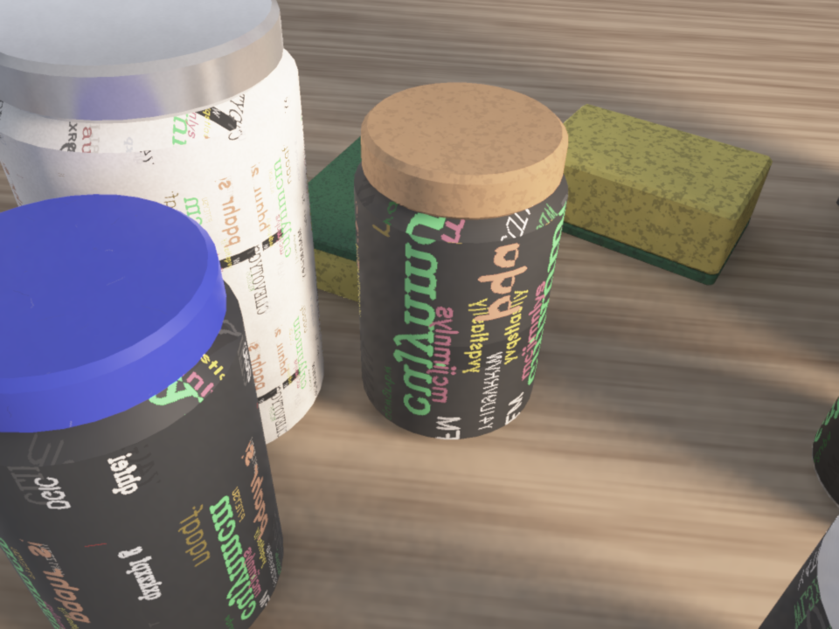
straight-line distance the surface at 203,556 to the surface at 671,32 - 22.7 in
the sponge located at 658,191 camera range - 13.6 in
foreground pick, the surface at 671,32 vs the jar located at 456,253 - the jar located at 456,253
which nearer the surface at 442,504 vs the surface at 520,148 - the surface at 520,148
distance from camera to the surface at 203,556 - 7.3 in
